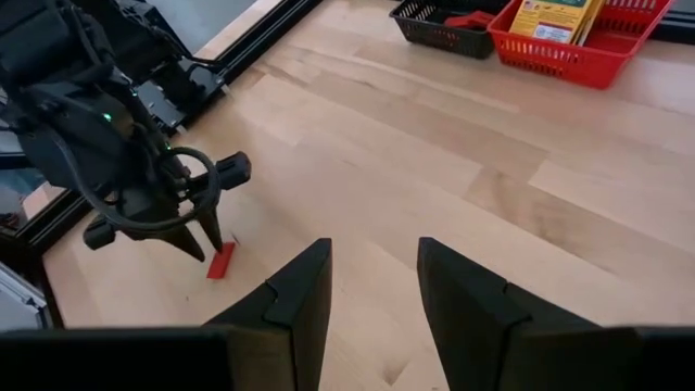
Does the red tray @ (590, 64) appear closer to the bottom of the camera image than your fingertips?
No

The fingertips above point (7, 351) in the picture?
Yes

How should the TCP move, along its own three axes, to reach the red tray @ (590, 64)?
25.0 cm right, 5.3 cm up and 30.3 cm forward

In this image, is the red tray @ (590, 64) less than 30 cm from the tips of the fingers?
No

